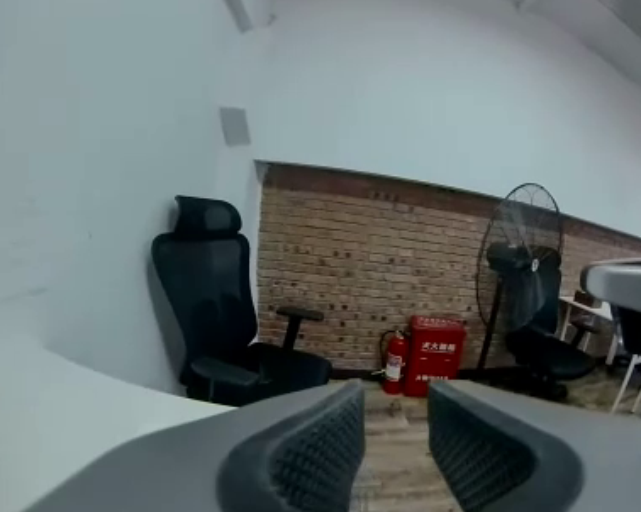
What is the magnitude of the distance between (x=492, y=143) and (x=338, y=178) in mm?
998

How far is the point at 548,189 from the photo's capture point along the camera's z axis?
124.7cm

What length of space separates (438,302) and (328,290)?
746 millimetres

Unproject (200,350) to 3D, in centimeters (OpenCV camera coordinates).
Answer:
(-48.4, 36.3, 99.0)

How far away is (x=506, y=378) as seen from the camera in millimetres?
1508

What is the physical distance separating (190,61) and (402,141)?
3.613ft

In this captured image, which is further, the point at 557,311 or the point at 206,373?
the point at 557,311

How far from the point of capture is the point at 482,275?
1.11 metres

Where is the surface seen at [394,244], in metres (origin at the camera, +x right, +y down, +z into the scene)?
(0.460, -0.071, 1.567)

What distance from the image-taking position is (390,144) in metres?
1.34

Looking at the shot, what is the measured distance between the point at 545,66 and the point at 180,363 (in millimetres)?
2866

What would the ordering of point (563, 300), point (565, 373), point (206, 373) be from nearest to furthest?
point (206, 373), point (565, 373), point (563, 300)

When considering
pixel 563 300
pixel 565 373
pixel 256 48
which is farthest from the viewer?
pixel 563 300

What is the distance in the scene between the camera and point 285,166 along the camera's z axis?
158.0cm

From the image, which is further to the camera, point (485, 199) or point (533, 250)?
point (485, 199)

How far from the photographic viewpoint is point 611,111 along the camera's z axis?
106.6cm

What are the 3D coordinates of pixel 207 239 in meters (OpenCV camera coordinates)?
(-0.488, -0.069, 1.120)

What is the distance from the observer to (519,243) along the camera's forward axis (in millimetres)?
966

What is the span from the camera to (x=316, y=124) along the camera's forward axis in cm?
136.6

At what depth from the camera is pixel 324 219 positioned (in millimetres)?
1594

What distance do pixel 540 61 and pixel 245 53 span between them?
1.96m

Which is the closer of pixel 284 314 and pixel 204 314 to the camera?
pixel 204 314

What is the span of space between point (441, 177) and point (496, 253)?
56.5 centimetres
